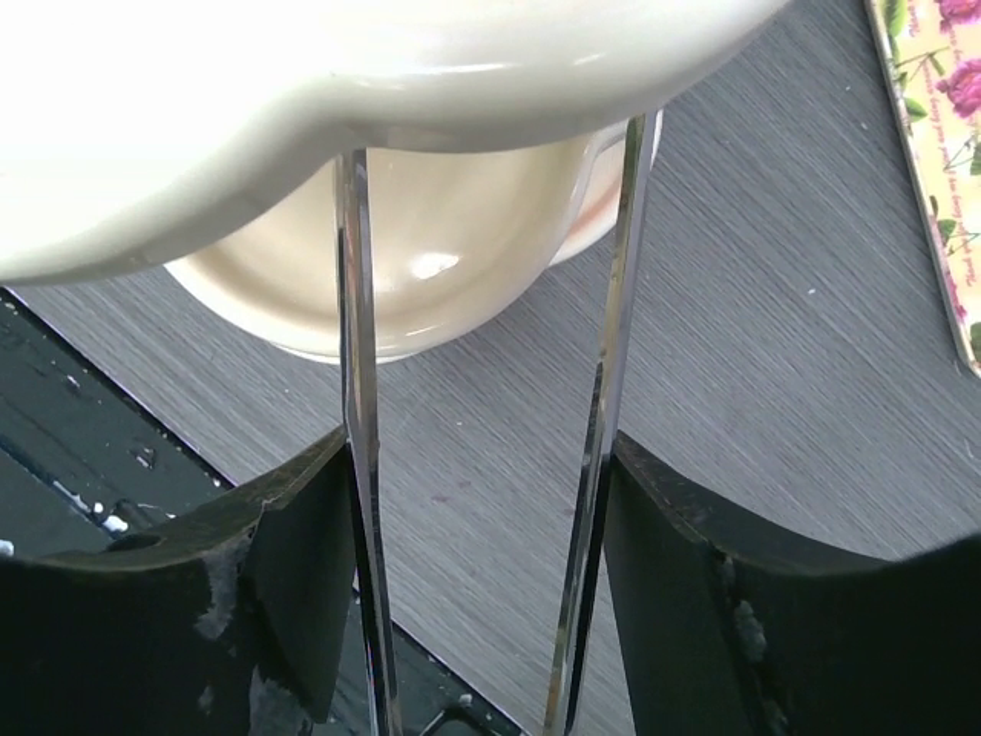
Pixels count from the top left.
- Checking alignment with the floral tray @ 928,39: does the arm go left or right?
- Looks like right.
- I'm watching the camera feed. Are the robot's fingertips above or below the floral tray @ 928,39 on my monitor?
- In the image, the robot's fingertips are below the floral tray @ 928,39.
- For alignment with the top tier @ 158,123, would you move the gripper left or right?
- Left, I think.
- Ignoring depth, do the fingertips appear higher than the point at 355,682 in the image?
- Yes.
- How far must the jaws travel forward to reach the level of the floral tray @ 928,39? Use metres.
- About 0.248 metres.
